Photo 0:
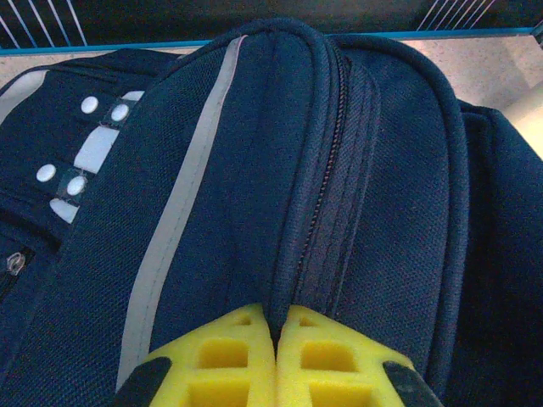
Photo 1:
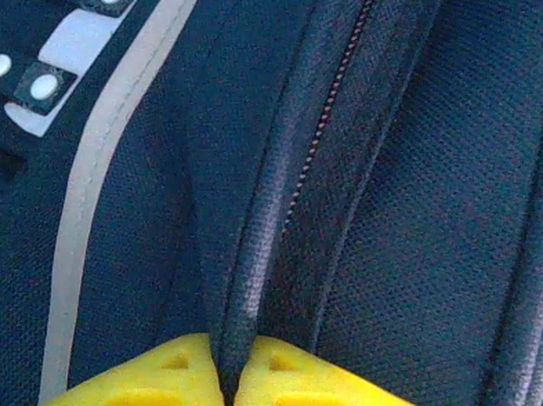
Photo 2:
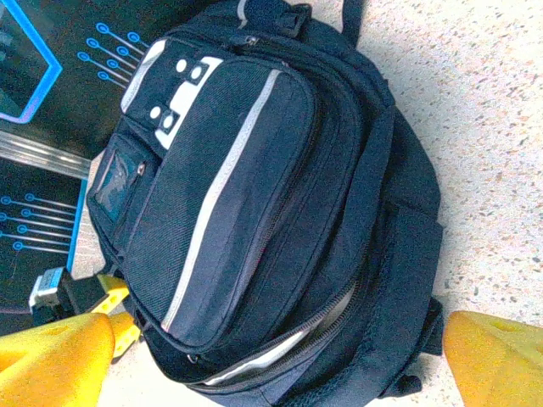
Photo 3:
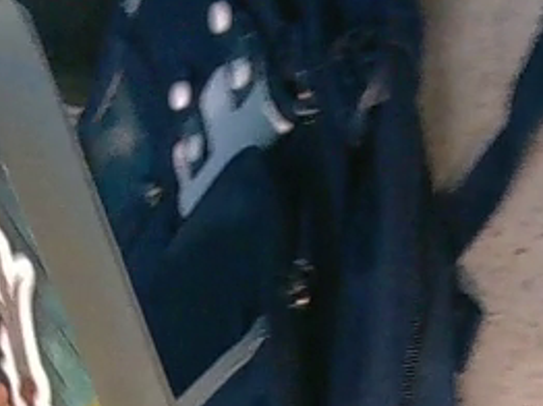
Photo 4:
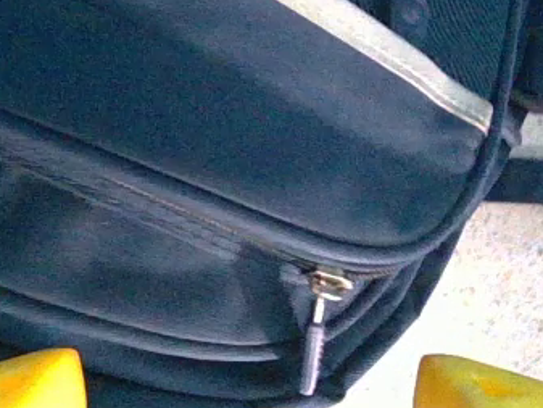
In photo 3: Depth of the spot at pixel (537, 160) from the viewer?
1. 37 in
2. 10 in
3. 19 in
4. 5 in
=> 2
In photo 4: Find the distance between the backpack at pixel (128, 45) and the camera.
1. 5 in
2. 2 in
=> 1
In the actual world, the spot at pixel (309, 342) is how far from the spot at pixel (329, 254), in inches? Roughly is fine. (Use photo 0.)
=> 1 in
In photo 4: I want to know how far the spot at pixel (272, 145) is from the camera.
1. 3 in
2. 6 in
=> 2
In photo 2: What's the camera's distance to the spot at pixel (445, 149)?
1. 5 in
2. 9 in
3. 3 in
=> 2
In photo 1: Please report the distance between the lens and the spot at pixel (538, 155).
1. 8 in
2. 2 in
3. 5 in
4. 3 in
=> 4
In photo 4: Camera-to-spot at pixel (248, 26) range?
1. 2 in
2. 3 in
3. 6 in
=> 3
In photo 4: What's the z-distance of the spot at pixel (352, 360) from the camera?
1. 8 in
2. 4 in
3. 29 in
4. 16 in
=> 1
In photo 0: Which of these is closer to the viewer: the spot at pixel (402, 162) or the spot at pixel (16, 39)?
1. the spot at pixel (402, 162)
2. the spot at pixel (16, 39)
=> 1
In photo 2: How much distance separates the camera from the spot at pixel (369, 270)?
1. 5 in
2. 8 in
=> 2
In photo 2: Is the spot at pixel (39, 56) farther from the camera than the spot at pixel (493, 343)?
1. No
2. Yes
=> 2
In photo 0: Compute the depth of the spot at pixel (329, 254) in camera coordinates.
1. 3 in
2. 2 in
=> 1
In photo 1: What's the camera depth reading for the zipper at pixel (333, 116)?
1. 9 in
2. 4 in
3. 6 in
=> 2
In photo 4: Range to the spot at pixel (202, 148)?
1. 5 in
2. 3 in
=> 1
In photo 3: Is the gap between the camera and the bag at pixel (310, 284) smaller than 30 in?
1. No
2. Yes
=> 2
